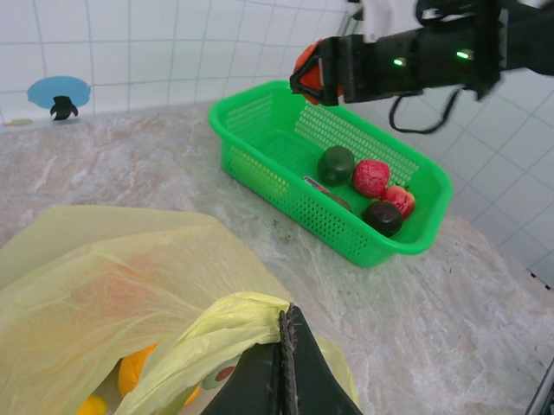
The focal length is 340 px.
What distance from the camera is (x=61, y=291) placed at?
0.881ft

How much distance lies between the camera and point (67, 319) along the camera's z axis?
10.30 inches

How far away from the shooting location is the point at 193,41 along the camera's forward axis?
626 millimetres

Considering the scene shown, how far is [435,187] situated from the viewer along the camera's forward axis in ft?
1.868

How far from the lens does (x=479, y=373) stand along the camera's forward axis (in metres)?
0.439

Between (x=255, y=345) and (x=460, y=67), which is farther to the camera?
(x=460, y=67)

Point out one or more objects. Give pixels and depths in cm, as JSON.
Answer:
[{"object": "red-orange fruit", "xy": [310, 73], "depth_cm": 39.0}, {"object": "blackish fruit", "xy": [382, 216], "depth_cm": 52.2}, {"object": "red fruit", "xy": [372, 177], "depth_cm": 58.4}, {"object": "dark green fruit", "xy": [335, 164], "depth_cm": 58.5}]

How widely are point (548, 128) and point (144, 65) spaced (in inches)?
28.90

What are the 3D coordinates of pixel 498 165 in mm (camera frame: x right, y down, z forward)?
(450, -88, 681)

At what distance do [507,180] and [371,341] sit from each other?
479mm

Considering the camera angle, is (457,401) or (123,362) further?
(457,401)

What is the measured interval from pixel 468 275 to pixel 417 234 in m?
0.179

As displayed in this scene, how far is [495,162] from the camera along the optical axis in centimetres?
68.3

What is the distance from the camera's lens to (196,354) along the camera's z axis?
0.085m

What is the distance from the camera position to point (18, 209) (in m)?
0.414

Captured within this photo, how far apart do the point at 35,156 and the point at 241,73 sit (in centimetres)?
43.8

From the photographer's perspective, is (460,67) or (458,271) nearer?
(460,67)

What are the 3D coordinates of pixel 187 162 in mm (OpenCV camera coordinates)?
(-146, -78, 559)
